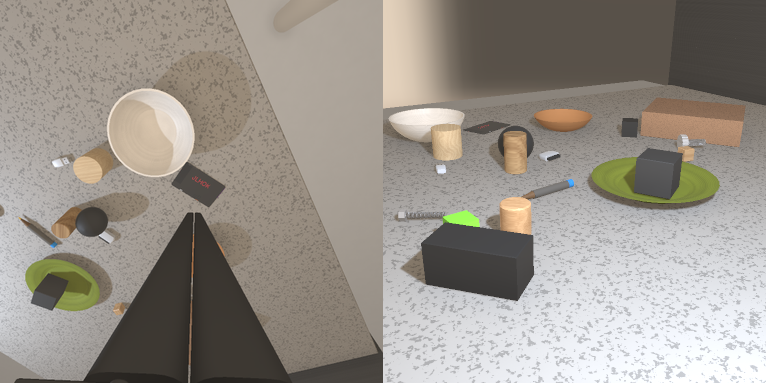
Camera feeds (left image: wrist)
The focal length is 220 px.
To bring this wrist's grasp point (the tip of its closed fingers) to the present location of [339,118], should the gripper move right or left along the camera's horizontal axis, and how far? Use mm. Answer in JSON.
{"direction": "right", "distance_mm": 795}

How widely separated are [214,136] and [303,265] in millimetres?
344

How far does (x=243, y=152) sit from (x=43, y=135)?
342 mm

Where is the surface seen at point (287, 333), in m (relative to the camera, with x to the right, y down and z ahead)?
(0.255, 0.376, 0.588)

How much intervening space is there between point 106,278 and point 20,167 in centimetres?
30.1

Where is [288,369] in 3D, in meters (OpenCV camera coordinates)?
(0.293, 0.535, 0.665)

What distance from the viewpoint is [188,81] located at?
0.33m

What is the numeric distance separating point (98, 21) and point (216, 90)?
0.19 metres

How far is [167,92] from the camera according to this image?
1.112ft

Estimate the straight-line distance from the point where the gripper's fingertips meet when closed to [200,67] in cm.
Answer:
25.6

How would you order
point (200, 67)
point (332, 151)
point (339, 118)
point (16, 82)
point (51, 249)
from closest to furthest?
point (200, 67) → point (16, 82) → point (51, 249) → point (339, 118) → point (332, 151)

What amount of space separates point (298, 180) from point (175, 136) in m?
0.23

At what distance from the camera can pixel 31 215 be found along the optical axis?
456 millimetres

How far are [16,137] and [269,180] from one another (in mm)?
447

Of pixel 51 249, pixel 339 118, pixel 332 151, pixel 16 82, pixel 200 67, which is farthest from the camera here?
pixel 332 151

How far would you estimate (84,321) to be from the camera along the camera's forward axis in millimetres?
610

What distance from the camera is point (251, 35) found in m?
1.05

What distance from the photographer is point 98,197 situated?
0.43 metres

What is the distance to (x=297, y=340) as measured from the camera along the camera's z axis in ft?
1.97

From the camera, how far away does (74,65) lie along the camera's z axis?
329 mm

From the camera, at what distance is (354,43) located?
1.04 m

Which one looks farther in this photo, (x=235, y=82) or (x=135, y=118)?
(x=135, y=118)

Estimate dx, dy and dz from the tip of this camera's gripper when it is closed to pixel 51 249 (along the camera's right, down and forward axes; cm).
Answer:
(-31.5, 11.2, 33.6)

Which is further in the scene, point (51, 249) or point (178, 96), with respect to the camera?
point (51, 249)

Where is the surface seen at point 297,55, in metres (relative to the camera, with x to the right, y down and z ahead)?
(0.512, -0.661, 1.074)

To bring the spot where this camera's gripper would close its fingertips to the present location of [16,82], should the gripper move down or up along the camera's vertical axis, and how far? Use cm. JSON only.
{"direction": "up", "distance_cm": 18.7}
